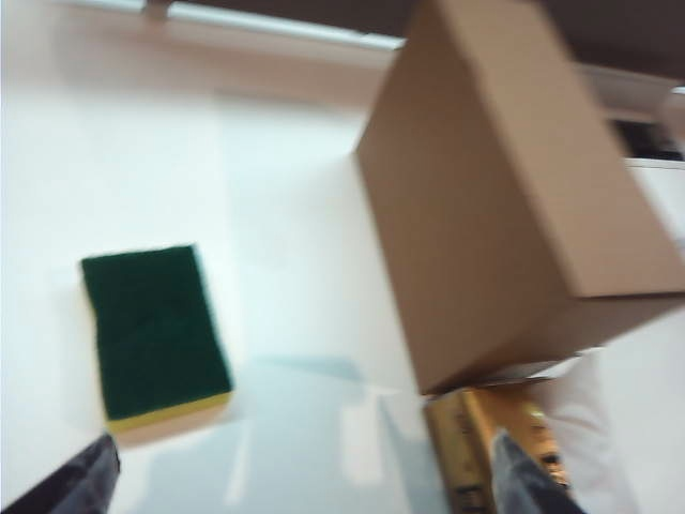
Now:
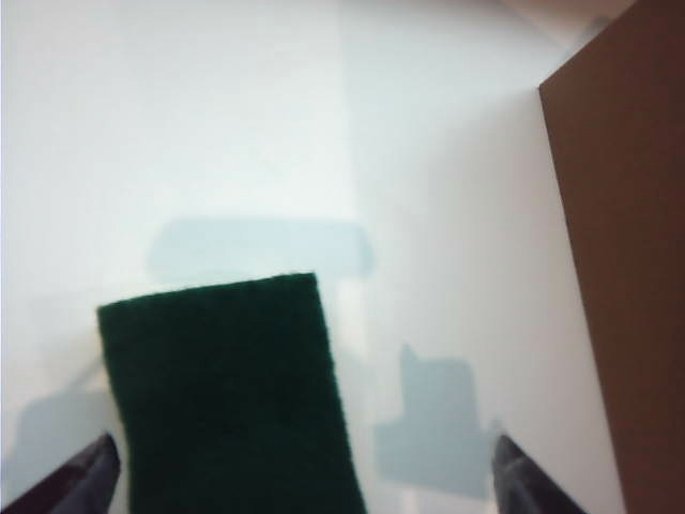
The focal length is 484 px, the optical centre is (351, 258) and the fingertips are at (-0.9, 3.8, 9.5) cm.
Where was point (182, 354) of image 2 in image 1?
[121, 281]
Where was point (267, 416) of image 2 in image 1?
[167, 310]
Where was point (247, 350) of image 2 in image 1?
[156, 280]
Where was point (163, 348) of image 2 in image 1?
[111, 277]
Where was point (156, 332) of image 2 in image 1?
[108, 270]
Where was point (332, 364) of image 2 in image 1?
[201, 288]
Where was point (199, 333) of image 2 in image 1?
[129, 272]
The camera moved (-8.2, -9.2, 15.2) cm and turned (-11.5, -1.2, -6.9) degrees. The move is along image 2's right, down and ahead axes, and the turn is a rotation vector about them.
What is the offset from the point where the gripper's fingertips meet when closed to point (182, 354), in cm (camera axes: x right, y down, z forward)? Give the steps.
Same point in image 1: (121, 281)
Lens distortion: small
With the camera's turn undone = (121, 281) rotated by (11.5, 1.2, 6.9) degrees = (134, 156)
Shift in y = 156 - 354 = -198 px
Pixels from centre = 156 - 258 = -102 px
Depth = (focal length * move down - pixels from centre * move ahead) / shift = (484 * (-9.2) - (-102) * 15.2) / (-198) = (-4452.8 - (-1550.4)) / (-198) = -2902.4 / (-198) = 14.7 cm
Right of the camera = (x - centre x) * depth / focal length = (182 - 351) * 14.7 / 484 = -5.1 cm
Down from the camera = (y - centre y) * depth / focal length = (354 - 258) * 14.7 / 484 = 2.9 cm
Offset = (right, down, depth) - fingertips = (-5.1, 2.9, 14.7) - (-0.9, 3.8, 9.5) = (-4.2, -0.9, 5.2) cm
Between the fingers? no
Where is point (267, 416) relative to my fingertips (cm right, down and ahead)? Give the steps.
Same point in image 1: (167, 310)
Lens distortion: small
With the camera's turn undone = (167, 310) rotated by (11.5, 1.2, 6.9) degrees = (179, 191)
Shift in y = 191 - 416 = -225 px
Pixels from centre = 191 - 258 = -67 px
Depth = (focal length * move down - pixels from centre * move ahead) / shift = (484 * (-9.2) - (-67) * 15.2) / (-225) = (-4452.8 - (-1018.4)) / (-225) = -3434.4 / (-225) = 15.3 cm
Right of the camera = (x - centre x) * depth / focal length = (267 - 351) * 15.3 / 484 = -2.7 cm
Down from the camera = (y - centre y) * depth / focal length = (416 - 258) * 15.3 / 484 = 5.0 cm
Offset = (right, down, depth) - fingertips = (-2.7, 5.0, 15.3) - (-0.9, 3.8, 9.5) = (-1.8, 1.2, 5.8) cm
Between the fingers? no
